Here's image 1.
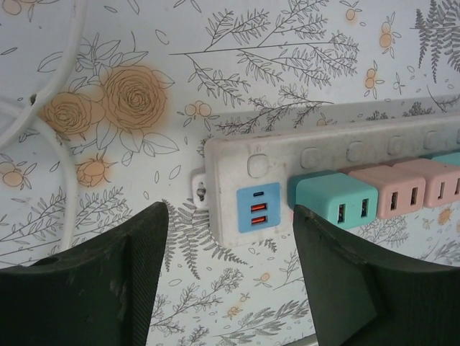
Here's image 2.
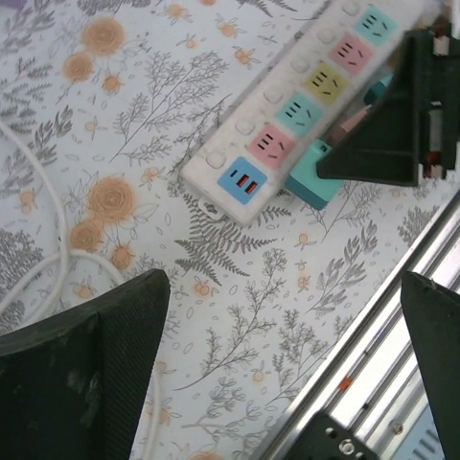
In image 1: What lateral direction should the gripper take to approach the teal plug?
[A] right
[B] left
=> [A] right
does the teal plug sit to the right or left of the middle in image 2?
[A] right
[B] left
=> [A] right
